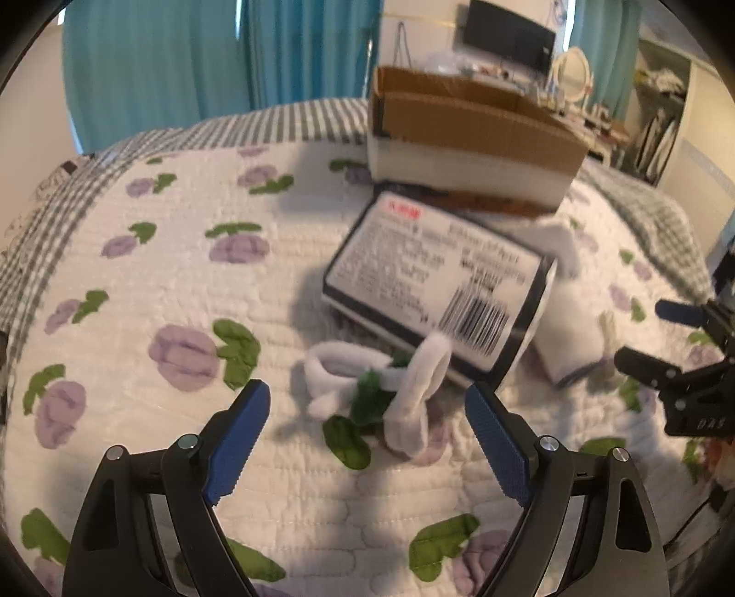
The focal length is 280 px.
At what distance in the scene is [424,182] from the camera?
23.8 cm

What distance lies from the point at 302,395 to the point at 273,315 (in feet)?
0.19

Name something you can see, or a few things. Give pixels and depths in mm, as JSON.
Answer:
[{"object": "white headband", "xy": [391, 381], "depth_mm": 116}]

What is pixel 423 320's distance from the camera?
0.13 meters

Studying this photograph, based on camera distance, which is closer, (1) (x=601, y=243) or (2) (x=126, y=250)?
(2) (x=126, y=250)

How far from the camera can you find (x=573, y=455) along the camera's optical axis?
0.06 metres

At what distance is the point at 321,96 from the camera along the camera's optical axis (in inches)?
63.48

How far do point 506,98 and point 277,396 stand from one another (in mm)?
455

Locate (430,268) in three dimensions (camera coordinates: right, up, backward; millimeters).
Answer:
(32, 20, -137)

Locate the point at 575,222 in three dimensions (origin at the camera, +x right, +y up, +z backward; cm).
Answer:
(27.3, 11.3, -27.9)

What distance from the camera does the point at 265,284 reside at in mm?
193

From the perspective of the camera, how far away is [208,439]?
6.9 centimetres

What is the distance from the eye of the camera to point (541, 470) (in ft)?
0.19

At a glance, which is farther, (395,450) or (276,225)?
(276,225)

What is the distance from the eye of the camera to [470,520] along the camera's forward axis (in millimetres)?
114

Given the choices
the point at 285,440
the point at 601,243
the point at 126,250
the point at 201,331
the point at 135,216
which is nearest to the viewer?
the point at 285,440

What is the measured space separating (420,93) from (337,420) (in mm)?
395

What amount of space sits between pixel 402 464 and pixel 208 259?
20.1 cm
